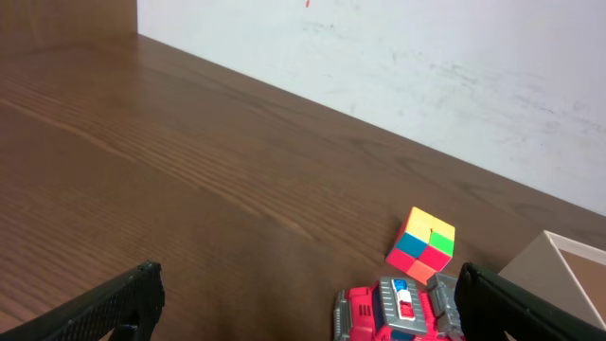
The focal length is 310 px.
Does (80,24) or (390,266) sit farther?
(80,24)

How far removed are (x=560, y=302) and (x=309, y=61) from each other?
50.4 centimetres

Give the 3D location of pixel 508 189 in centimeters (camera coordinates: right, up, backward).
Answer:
(36.4, -3.3, -54.5)

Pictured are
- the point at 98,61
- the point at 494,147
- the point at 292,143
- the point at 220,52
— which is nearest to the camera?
the point at 292,143

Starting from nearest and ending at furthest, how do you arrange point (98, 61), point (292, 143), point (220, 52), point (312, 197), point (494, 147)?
1. point (312, 197)
2. point (292, 143)
3. point (98, 61)
4. point (494, 147)
5. point (220, 52)

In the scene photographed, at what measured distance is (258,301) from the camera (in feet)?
0.84

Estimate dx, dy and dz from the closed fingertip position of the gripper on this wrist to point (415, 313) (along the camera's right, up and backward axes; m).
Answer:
(0.076, -0.063, -0.112)

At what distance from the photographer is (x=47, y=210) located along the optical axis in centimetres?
26.9

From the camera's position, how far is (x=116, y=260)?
0.822 feet

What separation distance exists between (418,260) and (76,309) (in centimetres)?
29.9

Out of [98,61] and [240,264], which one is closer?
[240,264]

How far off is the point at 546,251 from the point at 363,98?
15.82 inches

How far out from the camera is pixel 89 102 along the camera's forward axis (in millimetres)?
414

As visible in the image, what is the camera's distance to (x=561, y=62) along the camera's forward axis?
0.47m

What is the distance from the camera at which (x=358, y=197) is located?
409mm

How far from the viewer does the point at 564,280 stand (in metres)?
0.23

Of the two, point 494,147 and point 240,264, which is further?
point 494,147

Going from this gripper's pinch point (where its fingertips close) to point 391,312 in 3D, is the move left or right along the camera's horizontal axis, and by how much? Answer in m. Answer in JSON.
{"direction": "right", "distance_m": 0.059}

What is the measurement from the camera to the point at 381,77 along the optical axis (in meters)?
0.56

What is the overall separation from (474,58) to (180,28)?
0.56 meters

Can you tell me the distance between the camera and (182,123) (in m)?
0.43

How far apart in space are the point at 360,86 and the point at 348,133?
100mm

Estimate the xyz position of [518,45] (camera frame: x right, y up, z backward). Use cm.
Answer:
(33.5, 19.7, -47.8)

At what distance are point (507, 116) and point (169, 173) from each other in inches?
21.62

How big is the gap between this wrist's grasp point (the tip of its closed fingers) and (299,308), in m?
0.19

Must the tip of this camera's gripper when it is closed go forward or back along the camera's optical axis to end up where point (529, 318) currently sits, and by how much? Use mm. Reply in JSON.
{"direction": "back", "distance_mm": 32}

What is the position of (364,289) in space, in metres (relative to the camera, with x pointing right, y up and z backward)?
(0.047, -0.094, -0.245)
